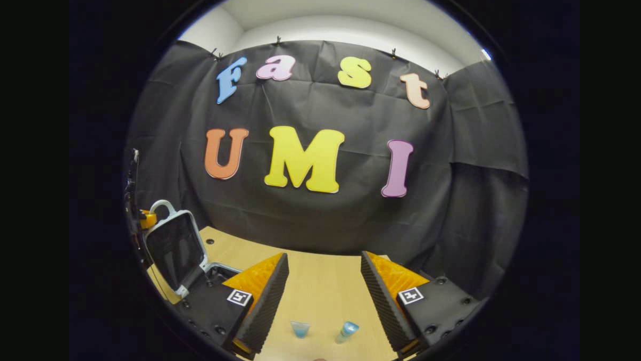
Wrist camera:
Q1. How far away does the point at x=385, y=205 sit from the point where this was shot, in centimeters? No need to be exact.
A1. 78 centimeters

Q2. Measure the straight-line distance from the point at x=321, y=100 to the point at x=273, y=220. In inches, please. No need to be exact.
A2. 28 inches

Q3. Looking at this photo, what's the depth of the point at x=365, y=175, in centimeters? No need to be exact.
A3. 74 centimeters

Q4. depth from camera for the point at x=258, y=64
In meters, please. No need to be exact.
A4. 0.75 meters

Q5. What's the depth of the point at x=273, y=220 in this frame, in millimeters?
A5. 796 millimeters

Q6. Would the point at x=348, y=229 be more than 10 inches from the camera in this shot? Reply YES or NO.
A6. YES

